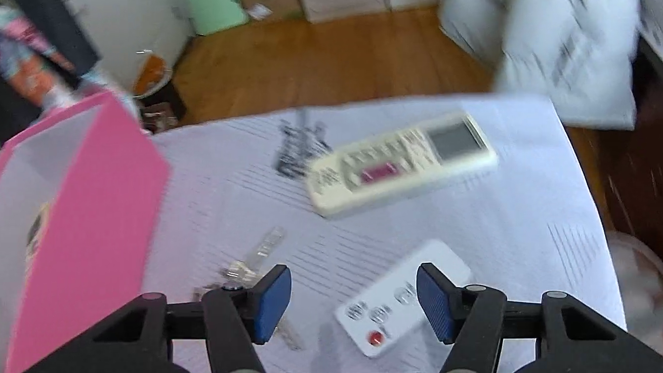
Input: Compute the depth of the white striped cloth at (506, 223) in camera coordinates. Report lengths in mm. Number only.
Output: 238
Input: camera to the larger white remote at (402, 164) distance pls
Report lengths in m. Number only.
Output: 0.270
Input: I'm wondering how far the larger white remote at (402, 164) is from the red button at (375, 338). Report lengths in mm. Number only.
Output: 126
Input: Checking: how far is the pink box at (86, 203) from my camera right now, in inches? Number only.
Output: 8.4
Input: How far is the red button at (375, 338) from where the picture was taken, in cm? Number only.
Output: 20.8
